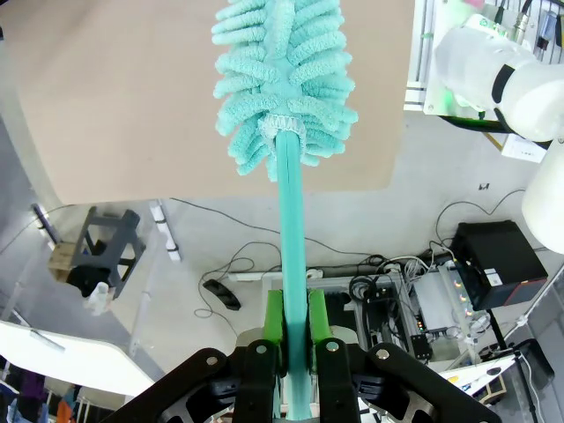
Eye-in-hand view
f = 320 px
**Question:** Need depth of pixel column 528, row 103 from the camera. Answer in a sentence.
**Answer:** The camera is separated from pixel column 528, row 103 by 29.3 cm.

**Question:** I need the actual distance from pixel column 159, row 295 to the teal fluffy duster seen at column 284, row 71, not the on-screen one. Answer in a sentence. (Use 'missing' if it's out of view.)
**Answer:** The distance of pixel column 159, row 295 from the teal fluffy duster seen at column 284, row 71 is about 235.3 cm.

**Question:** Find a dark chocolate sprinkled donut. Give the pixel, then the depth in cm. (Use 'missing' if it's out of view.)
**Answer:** missing

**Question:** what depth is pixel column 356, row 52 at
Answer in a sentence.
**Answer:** Seen from the camera, pixel column 356, row 52 lies at a depth of 36.2 cm.

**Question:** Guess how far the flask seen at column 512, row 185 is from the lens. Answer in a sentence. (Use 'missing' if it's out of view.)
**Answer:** missing

